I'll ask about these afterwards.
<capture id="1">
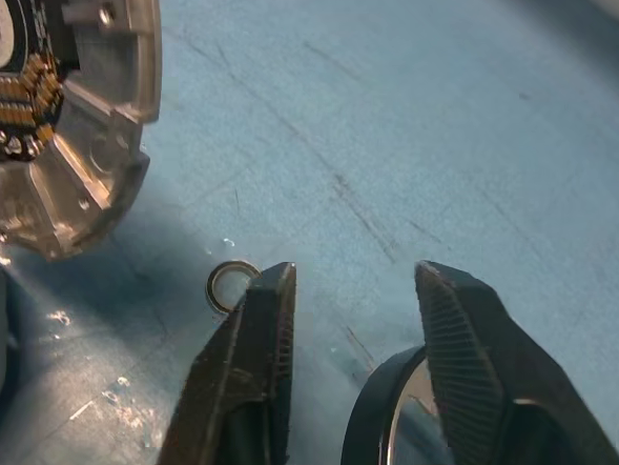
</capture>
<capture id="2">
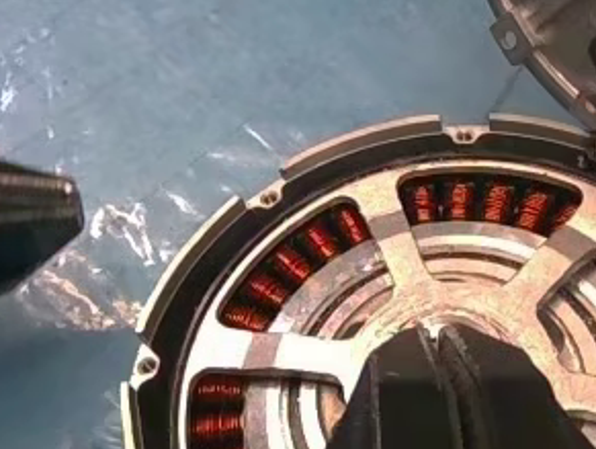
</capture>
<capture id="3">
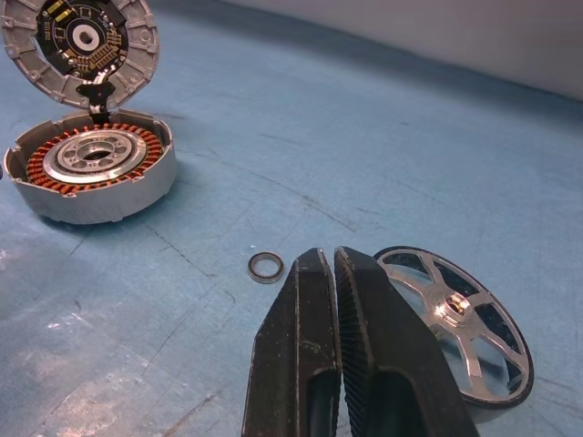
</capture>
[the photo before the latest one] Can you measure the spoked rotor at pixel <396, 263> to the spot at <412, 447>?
Approximately 2 inches.
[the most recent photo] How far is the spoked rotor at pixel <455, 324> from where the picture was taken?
7 inches, roughly.
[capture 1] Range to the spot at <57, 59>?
Looks like 3 inches.
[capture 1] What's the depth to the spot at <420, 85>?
It's about 10 inches away.
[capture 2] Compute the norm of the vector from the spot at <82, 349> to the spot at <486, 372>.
Looks like 4 inches.
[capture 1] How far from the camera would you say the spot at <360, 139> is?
Depth: 8 inches.
